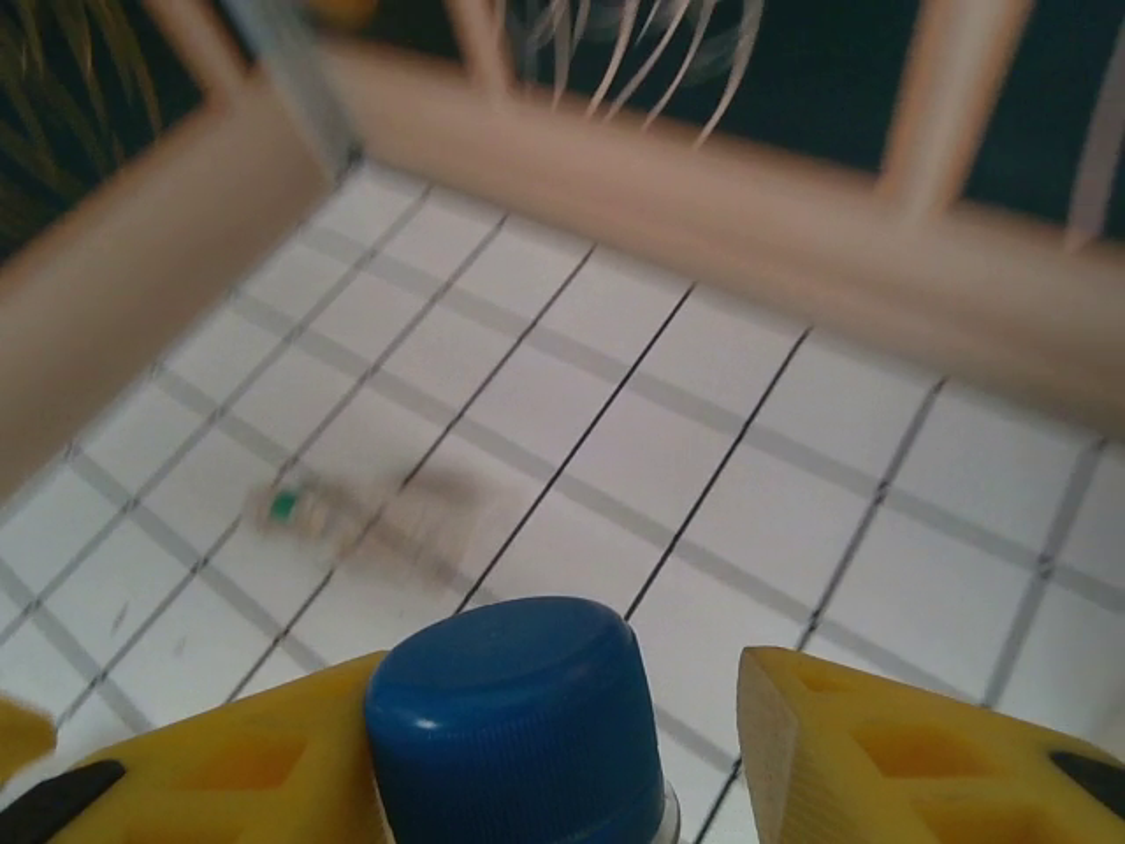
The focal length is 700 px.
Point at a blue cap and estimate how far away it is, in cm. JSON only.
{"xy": [510, 713], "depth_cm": 6.9}
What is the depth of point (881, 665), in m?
0.407
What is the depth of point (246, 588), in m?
0.513
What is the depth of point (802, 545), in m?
0.452
